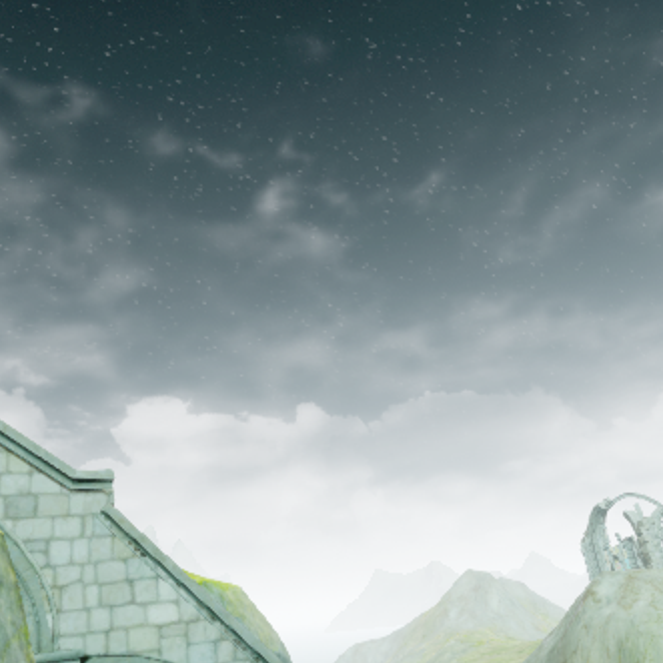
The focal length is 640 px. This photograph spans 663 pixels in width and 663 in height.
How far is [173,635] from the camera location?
10320mm

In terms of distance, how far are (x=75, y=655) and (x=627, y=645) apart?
2829 centimetres

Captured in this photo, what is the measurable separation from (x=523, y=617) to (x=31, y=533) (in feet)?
261

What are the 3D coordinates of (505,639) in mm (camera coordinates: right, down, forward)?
(19593, 35375, 71548)

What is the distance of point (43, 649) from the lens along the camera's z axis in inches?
371

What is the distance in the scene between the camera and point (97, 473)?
1082 centimetres

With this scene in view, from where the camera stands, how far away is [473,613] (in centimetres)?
7757

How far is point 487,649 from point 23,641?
213 ft

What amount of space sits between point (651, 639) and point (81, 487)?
93.3 feet

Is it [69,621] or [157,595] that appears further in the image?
[157,595]

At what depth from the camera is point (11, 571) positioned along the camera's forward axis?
18.2 feet

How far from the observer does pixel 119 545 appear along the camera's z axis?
34.7ft

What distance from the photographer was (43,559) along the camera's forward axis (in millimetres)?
9973

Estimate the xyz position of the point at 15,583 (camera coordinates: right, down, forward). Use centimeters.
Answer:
(-292, 234, 553)

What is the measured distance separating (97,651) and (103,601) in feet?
2.52

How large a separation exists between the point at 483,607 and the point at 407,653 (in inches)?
453

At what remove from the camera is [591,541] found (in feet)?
198

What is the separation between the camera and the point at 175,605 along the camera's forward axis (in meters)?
10.5

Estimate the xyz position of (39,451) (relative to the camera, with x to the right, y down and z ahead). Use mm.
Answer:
(-5055, 2113, 10569)
